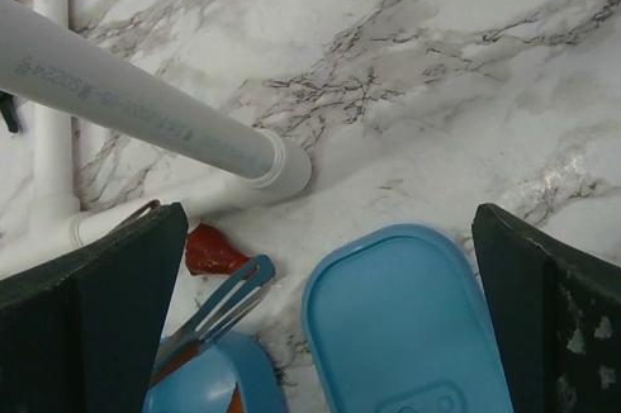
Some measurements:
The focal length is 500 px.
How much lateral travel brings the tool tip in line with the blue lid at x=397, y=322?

3.4 cm to the right

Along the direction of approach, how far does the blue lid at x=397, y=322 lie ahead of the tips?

2.1 cm

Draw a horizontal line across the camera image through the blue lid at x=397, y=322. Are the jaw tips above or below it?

above

